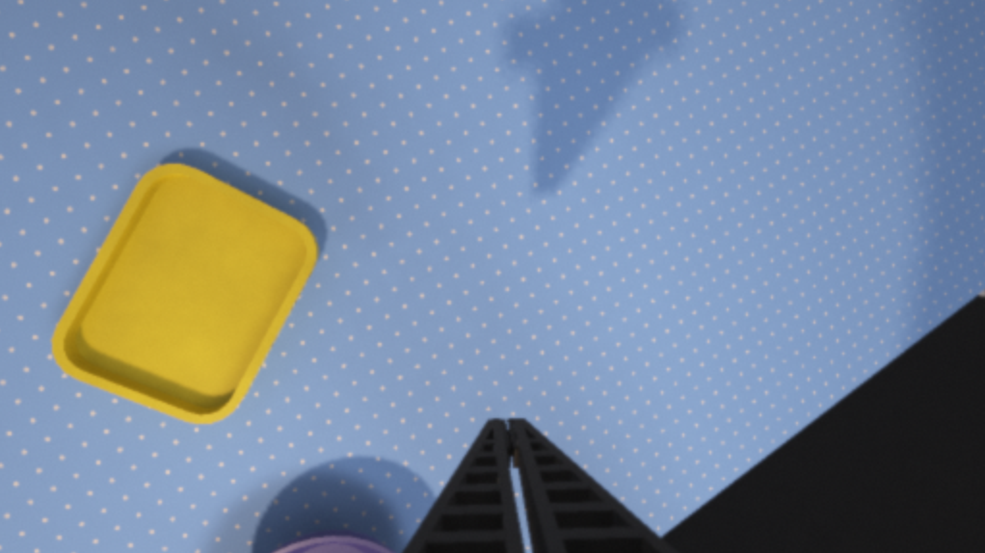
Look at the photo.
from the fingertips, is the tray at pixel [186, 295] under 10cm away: no
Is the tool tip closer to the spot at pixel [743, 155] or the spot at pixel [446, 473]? spot at pixel [446, 473]
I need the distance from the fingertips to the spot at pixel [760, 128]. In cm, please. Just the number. 29.7
